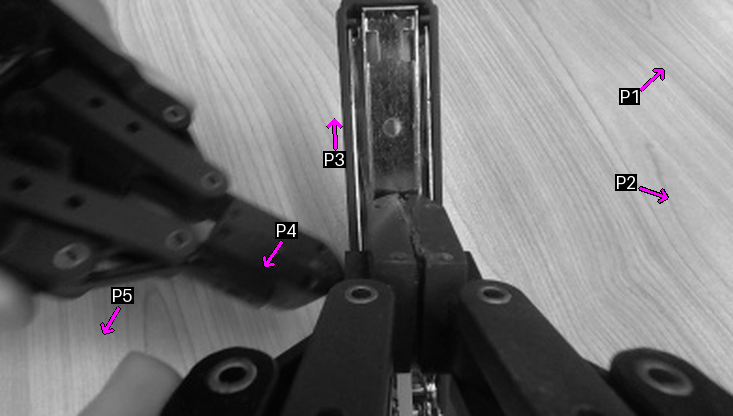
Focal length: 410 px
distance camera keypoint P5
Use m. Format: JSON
{"estimate_m": 0.153}
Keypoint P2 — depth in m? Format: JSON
{"estimate_m": 0.175}
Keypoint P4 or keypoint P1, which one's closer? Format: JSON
{"estimate": "keypoint P4"}
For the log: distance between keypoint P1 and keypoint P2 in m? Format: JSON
{"estimate_m": 0.076}
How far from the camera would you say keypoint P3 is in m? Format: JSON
{"estimate_m": 0.193}
